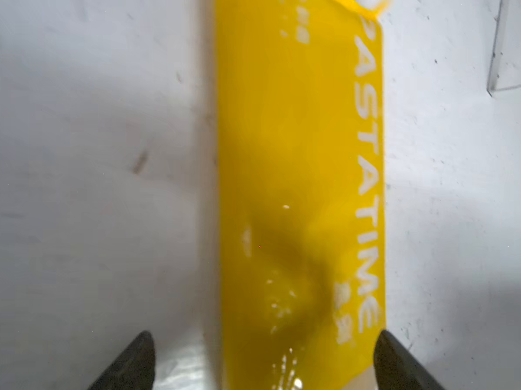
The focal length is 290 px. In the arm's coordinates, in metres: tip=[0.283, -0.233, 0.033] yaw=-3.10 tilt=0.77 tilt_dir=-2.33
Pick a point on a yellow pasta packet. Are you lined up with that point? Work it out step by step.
Yellow pasta packet: at (298, 149)
Spot straight below the gripper: (223, 318)
Error right in the image ≈ 0.024 m
Error up in the image ≈ 0.062 m
Image right, in the arm's axes = (cos(yaw), sin(yaw)) = (cos(-3.10), sin(-3.10)) = (-0.999, -0.042)
Image up, in the arm's axes = (-sin(yaw), cos(yaw)) = (0.042, -0.999)
Move = error right × image right + error up × image up = 0.024 × (-0.999, -0.042) + 0.062 × (0.042, -0.999) = (-0.021, -0.063) m
New position = tip + move = (0.283, -0.233) + (-0.021, -0.063) = (0.262, -0.296) m
Distance to move = √((-0.021)² + (-0.063)²) = 0.066 m
Lined up (within 0.02 m)? 0.066 ≥ 0.02, so no
